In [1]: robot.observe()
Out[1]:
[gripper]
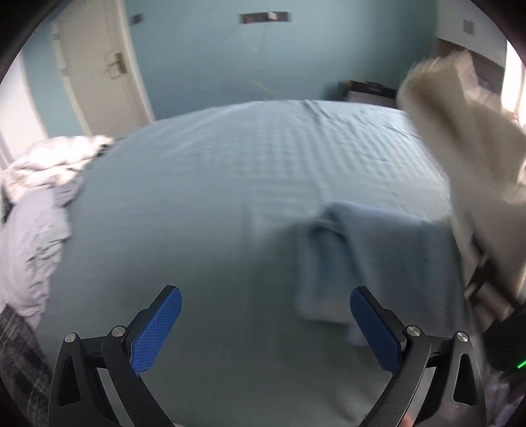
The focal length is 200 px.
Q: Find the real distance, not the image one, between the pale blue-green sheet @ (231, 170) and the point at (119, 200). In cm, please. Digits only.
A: 30.4
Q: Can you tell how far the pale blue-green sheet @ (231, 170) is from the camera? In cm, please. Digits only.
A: 45.0
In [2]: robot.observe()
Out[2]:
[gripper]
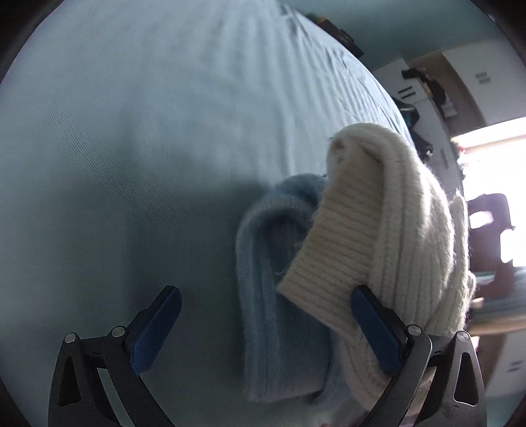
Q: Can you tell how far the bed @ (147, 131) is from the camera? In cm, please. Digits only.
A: 12.1
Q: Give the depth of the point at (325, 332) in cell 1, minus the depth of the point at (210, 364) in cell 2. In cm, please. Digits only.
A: 12.1
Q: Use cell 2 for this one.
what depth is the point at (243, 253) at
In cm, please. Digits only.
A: 13.9
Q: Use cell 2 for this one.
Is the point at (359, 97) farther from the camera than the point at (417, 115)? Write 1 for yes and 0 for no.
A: 0
